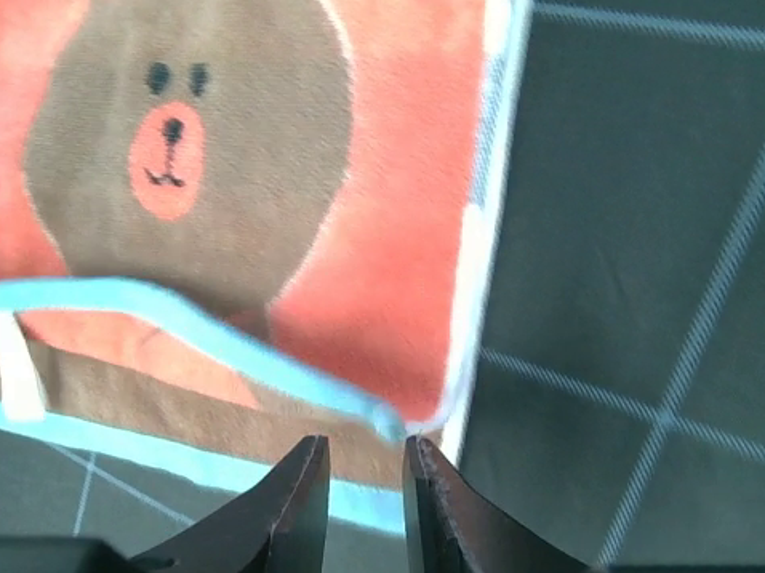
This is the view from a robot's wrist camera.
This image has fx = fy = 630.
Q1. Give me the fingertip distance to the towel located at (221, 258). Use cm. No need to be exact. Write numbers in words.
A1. twelve centimetres

